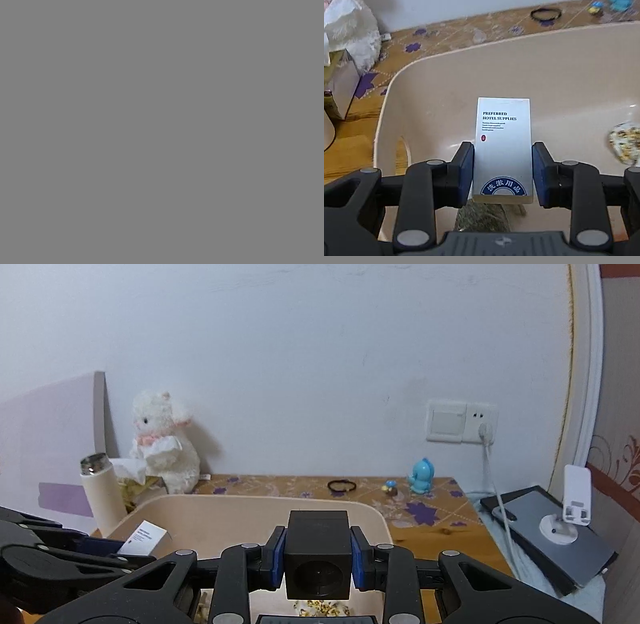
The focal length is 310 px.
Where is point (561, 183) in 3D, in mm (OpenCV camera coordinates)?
(27, 20, 103)

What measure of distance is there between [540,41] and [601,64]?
0.265 ft

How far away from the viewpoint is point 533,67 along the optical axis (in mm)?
307

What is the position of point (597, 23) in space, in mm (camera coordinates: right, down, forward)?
(211, -188, 508)

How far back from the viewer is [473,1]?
561 mm

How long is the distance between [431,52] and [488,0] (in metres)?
0.168

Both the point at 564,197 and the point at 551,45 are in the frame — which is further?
the point at 551,45

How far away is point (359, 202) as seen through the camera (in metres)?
0.080

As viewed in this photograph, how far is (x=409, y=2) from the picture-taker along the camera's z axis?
1.764 ft

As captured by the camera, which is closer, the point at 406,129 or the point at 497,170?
the point at 497,170

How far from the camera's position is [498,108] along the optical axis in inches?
6.39

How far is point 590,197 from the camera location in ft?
0.267

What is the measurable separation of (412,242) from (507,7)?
58.5cm

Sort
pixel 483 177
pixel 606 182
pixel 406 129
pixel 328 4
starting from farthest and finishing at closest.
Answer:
pixel 328 4, pixel 406 129, pixel 483 177, pixel 606 182

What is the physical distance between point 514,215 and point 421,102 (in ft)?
0.471

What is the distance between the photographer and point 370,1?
52.0cm

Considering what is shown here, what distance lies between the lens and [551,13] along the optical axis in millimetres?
548

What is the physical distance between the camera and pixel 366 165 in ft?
1.157

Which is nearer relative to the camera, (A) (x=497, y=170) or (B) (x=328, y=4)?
(A) (x=497, y=170)

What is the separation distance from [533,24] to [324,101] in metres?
0.377

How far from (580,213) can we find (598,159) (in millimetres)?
257

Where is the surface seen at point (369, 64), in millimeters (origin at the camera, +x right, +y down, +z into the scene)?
(-189, -100, 479)

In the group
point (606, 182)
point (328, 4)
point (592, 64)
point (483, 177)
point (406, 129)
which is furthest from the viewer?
point (328, 4)
